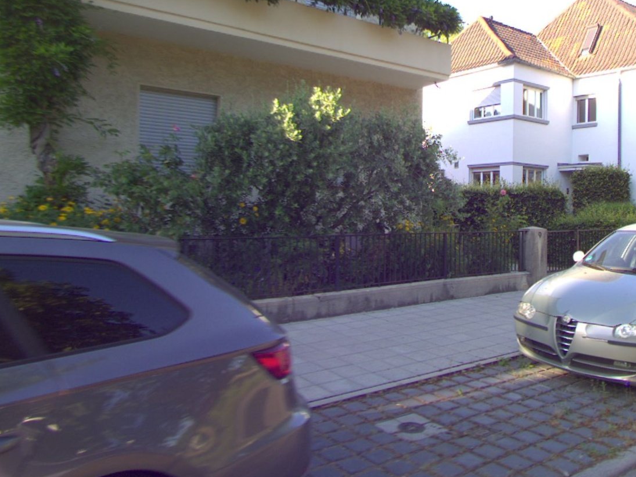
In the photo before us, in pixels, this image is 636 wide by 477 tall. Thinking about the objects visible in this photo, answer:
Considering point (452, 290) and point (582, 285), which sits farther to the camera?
point (452, 290)

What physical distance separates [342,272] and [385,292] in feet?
3.82

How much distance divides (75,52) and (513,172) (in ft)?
56.1

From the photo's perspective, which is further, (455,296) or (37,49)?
(455,296)

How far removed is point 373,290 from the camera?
26.3ft

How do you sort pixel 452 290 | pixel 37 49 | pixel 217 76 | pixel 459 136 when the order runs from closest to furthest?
pixel 37 49 < pixel 452 290 < pixel 217 76 < pixel 459 136

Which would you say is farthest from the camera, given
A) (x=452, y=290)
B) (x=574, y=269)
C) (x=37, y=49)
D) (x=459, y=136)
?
(x=459, y=136)

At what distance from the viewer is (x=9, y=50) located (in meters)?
7.18

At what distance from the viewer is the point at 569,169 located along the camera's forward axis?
23.1 meters

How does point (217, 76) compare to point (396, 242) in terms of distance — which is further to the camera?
point (217, 76)

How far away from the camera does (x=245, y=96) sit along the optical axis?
10.1 metres

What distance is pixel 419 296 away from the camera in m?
8.50

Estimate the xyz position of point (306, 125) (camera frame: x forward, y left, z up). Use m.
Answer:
(7.71, 0.14, 1.44)

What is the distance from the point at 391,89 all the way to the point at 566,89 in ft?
47.3

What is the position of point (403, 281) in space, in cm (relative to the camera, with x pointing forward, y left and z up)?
(845, -128, -61)

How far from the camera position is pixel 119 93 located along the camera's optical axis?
902 cm

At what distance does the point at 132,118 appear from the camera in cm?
914

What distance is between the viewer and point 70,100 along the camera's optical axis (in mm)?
8459

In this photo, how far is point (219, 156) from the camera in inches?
303

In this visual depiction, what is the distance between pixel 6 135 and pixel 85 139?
0.99m

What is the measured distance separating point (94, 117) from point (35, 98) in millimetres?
1349

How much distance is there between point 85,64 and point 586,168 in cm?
1835

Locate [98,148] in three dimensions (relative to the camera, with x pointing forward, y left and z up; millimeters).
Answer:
(8923, 3185, 1281)
